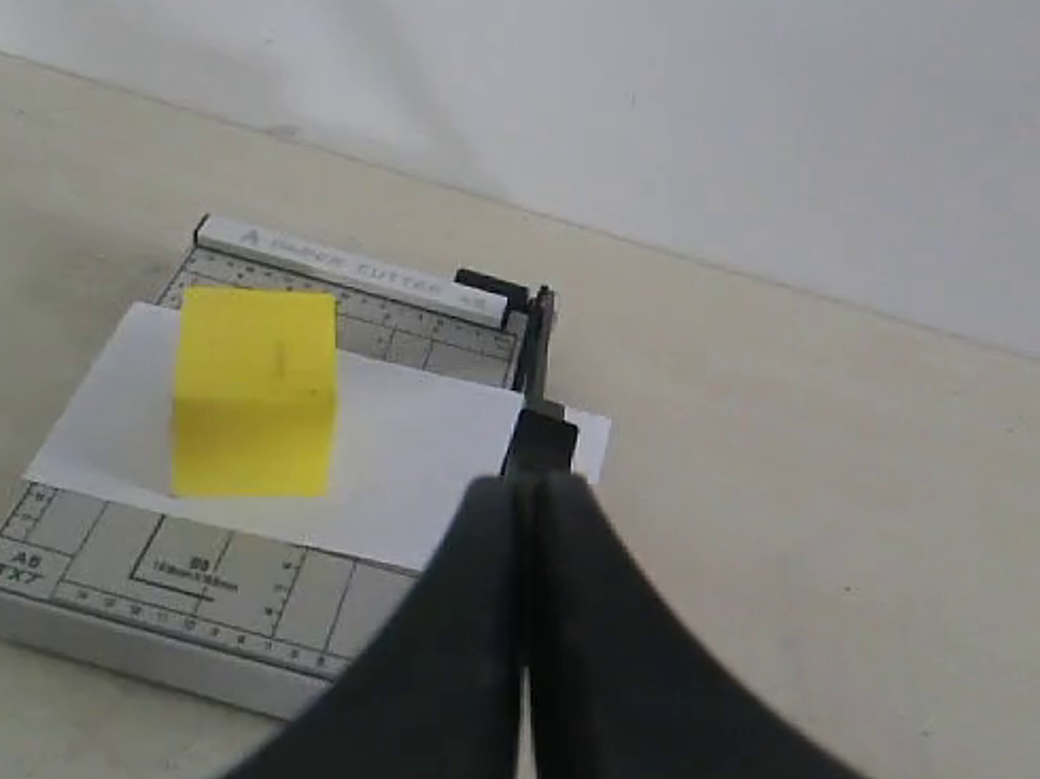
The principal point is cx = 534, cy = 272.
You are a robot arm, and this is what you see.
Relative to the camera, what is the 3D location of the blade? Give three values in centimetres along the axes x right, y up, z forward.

(0.2, -4.5, 51.0)

